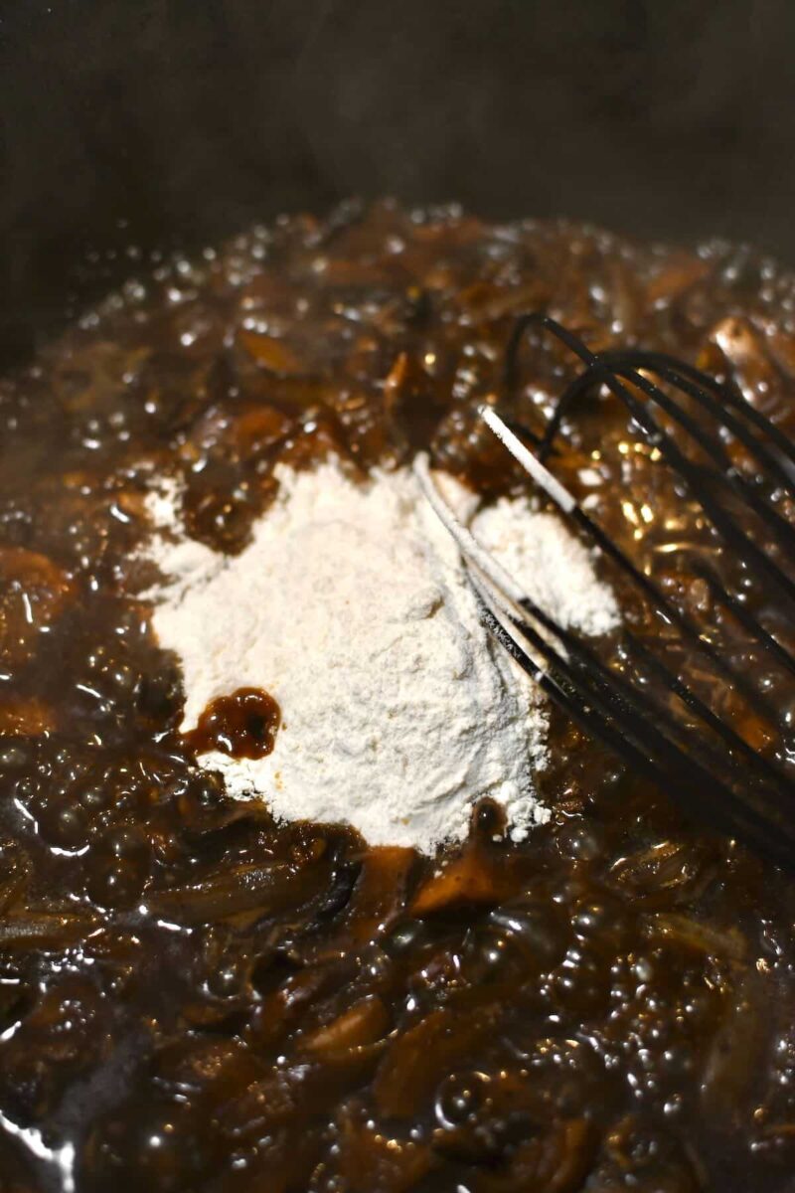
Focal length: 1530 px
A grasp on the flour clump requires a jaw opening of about 7.5 cm.
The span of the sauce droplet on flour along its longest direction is 1.7 cm.
